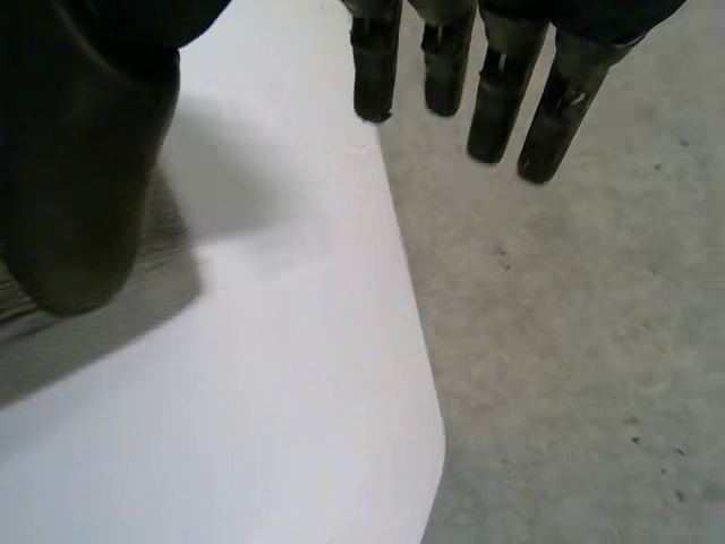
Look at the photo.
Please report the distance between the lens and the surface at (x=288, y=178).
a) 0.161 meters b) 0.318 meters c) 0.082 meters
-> b) 0.318 meters
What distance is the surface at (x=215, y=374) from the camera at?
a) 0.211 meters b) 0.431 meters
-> a) 0.211 meters
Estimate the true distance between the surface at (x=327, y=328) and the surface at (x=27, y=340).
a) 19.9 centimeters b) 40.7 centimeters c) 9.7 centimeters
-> a) 19.9 centimeters
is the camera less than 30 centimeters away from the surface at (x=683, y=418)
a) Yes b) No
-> b) No
